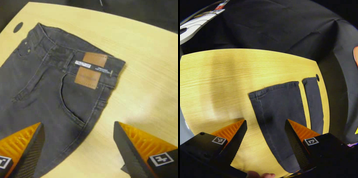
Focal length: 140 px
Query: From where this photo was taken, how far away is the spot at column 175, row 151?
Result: approximately 75 millimeters
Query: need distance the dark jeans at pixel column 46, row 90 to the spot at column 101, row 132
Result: approximately 131 millimeters
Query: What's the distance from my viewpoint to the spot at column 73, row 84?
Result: approximately 227 millimeters
